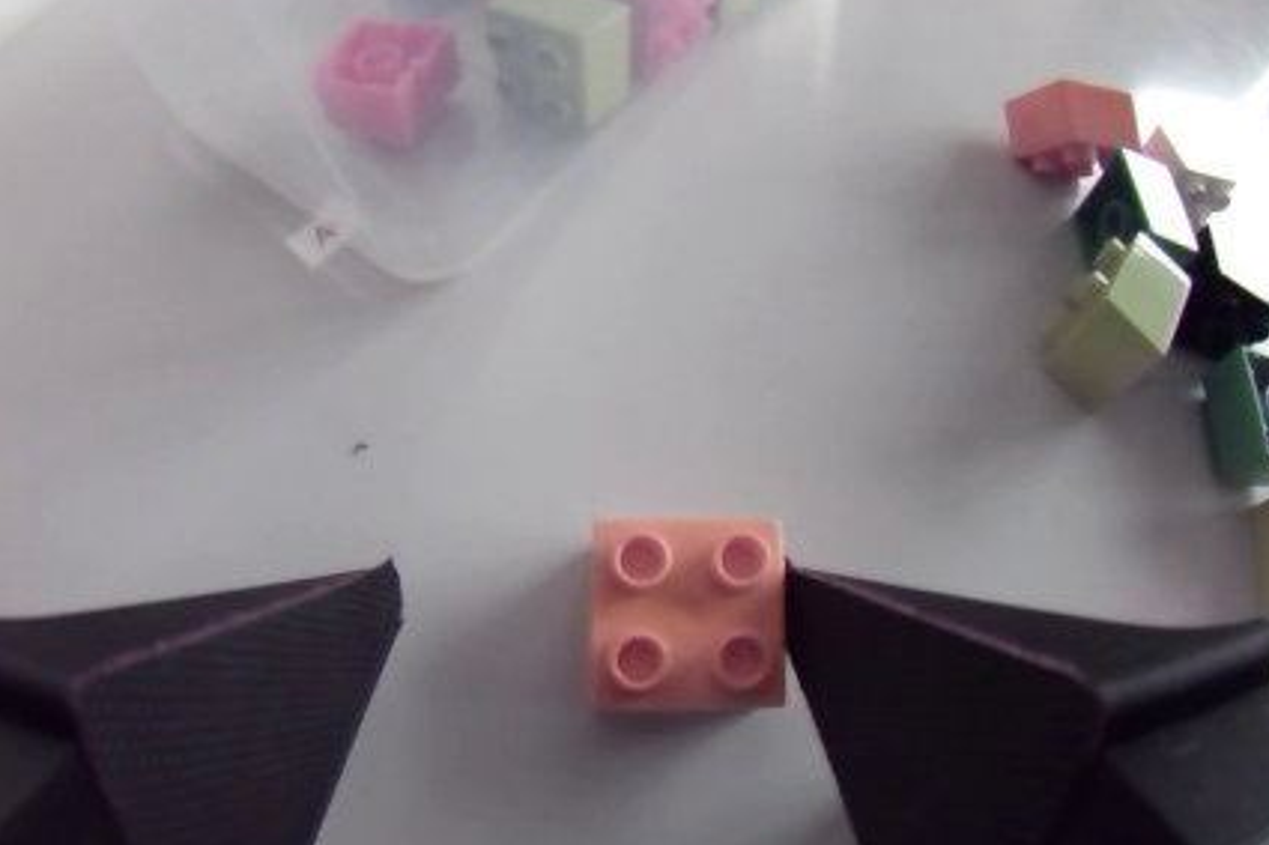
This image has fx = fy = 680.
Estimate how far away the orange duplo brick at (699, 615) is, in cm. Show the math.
Real size ≈ 3.1 cm
Endpoints: (589, 615), (783, 615)
Size in the image = 783 - 589 = 194 px
Depth = focal length · real size / size in the image = 680 · 3.1 / 194 = 10.9 cm
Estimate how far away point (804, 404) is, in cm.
13.7
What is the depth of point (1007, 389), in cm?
13.6
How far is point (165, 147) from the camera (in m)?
0.188
